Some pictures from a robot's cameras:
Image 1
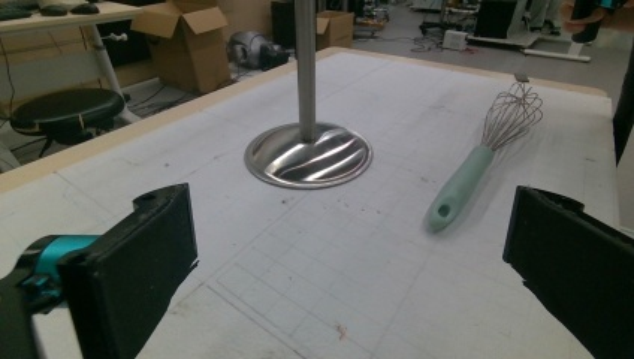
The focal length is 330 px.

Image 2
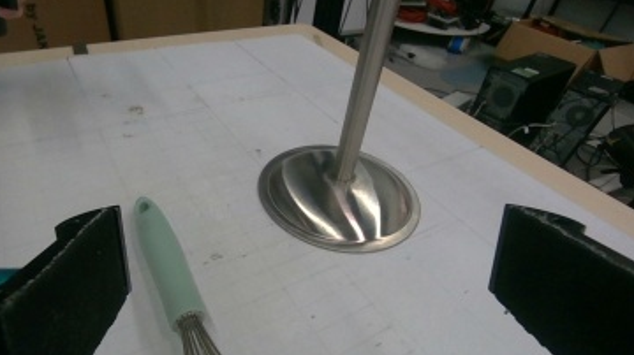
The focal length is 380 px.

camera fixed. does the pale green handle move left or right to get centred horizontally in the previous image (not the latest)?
left
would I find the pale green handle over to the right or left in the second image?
left
